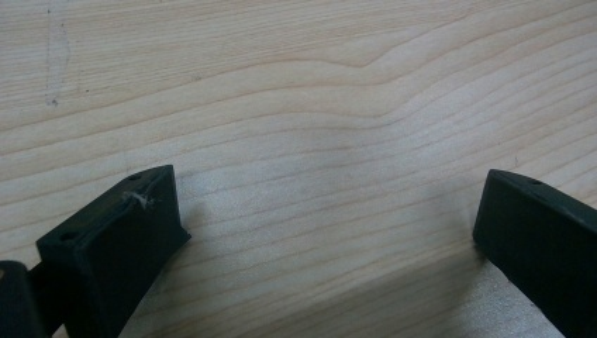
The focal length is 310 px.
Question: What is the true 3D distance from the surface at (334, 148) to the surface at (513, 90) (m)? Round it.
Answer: 0.08 meters.

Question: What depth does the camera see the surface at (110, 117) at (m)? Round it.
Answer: 0.12 meters.

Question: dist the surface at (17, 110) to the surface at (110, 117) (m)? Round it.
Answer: 0.04 meters.

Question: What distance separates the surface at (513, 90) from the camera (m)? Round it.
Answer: 0.12 meters.

